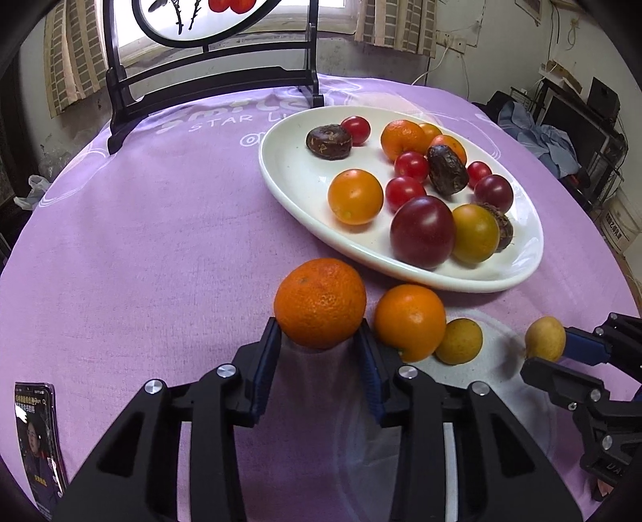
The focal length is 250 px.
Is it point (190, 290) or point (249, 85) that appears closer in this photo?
point (190, 290)

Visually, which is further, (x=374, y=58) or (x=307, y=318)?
(x=374, y=58)

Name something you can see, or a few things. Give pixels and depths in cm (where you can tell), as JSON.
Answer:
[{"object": "phone", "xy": [38, 437]}, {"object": "yellow-green fruit", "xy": [458, 341], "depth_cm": 10.5}, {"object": "large orange mandarin", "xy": [319, 301], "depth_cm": 9.9}, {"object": "white oval plate", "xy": [297, 180], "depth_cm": 18.6}]

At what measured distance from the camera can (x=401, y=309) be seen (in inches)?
3.97

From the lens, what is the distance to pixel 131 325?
116 millimetres

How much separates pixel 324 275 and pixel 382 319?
0.033 meters

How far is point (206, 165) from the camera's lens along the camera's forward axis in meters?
0.212

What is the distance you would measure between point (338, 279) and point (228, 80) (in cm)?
40.0

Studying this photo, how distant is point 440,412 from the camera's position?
0.056m

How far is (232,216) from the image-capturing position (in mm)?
172

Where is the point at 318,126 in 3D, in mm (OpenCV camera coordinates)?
(2, -143, 228)

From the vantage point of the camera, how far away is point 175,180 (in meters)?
0.198

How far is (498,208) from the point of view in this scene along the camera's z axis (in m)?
0.155

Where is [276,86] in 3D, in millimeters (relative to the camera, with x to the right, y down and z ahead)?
(-67, -296, 329)

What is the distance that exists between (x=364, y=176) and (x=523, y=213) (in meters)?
0.168

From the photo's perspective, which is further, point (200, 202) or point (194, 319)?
point (200, 202)

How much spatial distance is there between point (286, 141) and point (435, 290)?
0.565 feet

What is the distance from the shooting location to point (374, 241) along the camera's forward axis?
0.502ft
